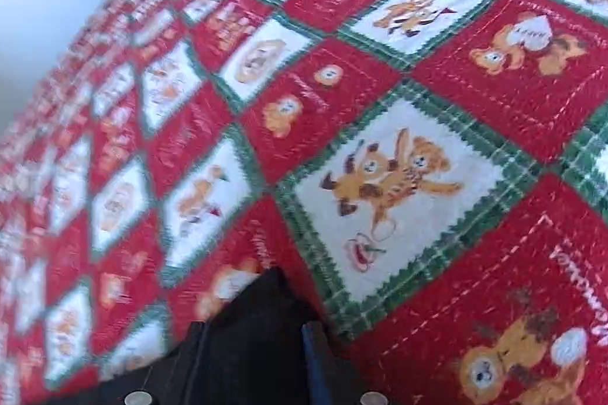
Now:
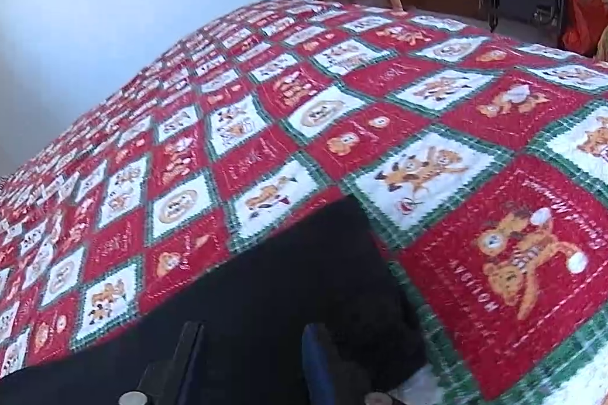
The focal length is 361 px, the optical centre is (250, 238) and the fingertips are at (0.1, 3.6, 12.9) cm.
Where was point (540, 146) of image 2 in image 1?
[585, 167]
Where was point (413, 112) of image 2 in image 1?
[374, 57]
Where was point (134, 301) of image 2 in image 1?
[87, 338]
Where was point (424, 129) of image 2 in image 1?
[391, 91]
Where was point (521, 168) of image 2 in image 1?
[549, 212]
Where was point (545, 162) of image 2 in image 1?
[593, 210]
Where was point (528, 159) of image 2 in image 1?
[563, 194]
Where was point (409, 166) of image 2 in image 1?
[369, 167]
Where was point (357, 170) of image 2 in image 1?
[298, 169]
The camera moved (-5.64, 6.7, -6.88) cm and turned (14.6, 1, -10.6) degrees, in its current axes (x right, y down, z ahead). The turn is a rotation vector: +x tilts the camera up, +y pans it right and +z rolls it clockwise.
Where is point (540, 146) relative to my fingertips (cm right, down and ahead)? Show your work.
Same point in image 1: (585, 167)
Lens distortion: too large to triangulate
Estimated depth ≈ 15.0 cm
Right of the camera ≈ 16.5 cm
Down from the camera ≈ -5.2 cm
From the fingertips = (right, down, depth) − fingertips = (16.5, -5.2, 15.0) − (0.1, 3.6, 12.9) = (16.4, -8.8, 2.1) cm
Between the fingers? no
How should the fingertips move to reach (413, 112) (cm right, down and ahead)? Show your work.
Same point in image 1: (374, 57)
Lens distortion: significant, but it mostly cancels in the depth
With the camera's turn undone = (374, 57) rotated by (-14.6, -1, 10.6) degrees = (378, 184)
Shift in y = 184 − 112 = 72 px
Pixels from centre = 184 − 238 = -54 px
Depth = (focal length × move down − pixels from centre × move ahead) ÷ shift = (361 × 6.7 − (-54) × (-6.88)) ÷ 72 = (2418.7 − 371.52) ÷ 72 = 2047.18 ÷ 72 = 28.4 cm
Right of the camera ≈ 14.4 cm
Down from the camera ≈ -11.3 cm
From the fingertips = (right, down, depth) − fingertips = (14.4, -11.3, 28.4) − (0.1, 3.6, 12.9) = (14.3, -14.9, 15.5) cm
Between the fingers? no
